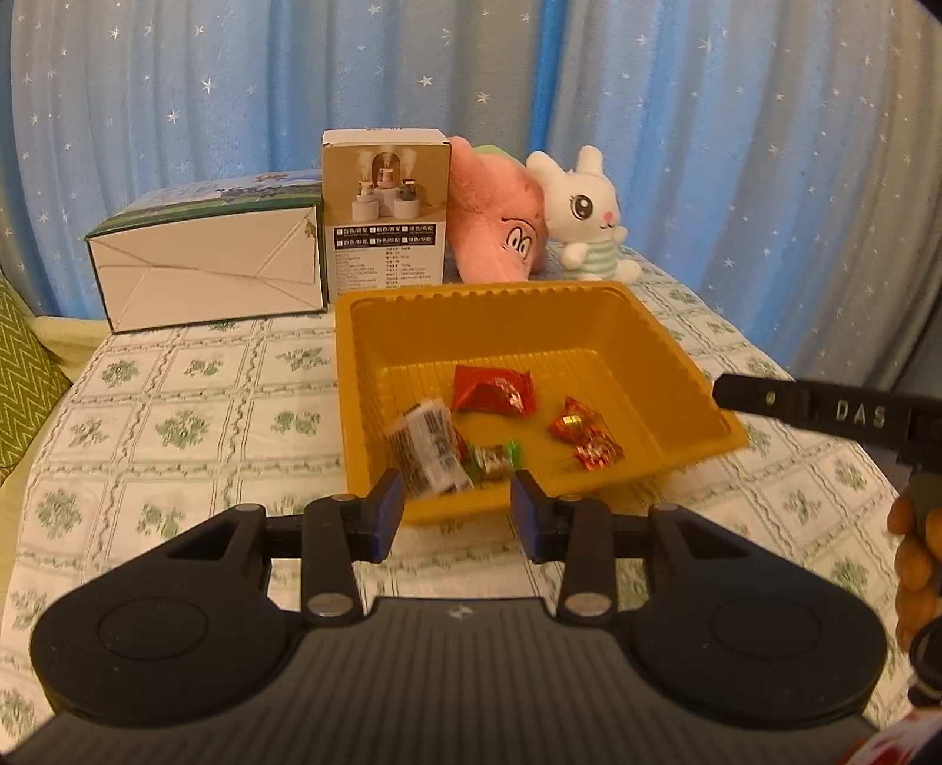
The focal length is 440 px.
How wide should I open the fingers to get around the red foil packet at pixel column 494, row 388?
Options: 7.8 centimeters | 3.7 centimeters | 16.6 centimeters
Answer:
3.7 centimeters
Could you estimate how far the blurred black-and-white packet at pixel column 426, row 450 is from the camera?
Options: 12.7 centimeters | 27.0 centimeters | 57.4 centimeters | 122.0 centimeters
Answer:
27.0 centimeters
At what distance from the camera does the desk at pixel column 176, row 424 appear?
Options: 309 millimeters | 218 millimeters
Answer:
309 millimeters
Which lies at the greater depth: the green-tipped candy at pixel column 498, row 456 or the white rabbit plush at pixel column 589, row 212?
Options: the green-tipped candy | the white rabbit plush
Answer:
the white rabbit plush
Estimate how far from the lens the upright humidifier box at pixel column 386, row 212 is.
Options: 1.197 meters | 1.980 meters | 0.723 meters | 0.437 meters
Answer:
0.437 meters
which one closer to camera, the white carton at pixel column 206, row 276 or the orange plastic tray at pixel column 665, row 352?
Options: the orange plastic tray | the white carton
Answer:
the orange plastic tray
